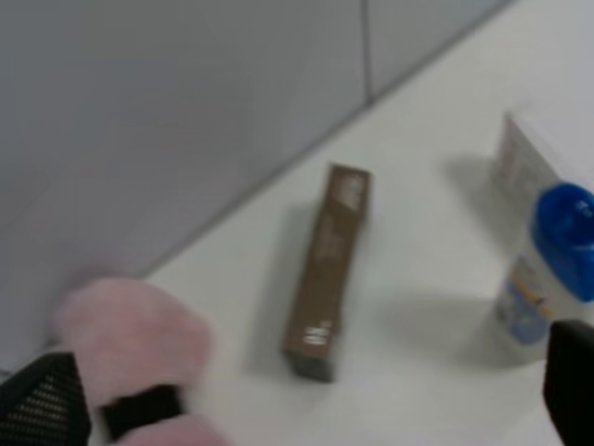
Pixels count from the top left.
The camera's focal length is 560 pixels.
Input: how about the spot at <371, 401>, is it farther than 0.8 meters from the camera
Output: No
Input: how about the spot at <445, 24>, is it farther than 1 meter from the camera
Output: No
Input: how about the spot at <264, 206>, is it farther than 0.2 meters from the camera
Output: Yes
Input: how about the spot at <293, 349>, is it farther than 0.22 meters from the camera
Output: Yes
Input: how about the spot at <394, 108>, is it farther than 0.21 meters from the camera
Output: Yes
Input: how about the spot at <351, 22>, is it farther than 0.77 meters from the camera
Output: No
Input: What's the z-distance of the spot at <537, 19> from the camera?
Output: That's 0.543 meters.
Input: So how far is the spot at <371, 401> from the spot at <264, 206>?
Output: Looks like 0.179 meters.
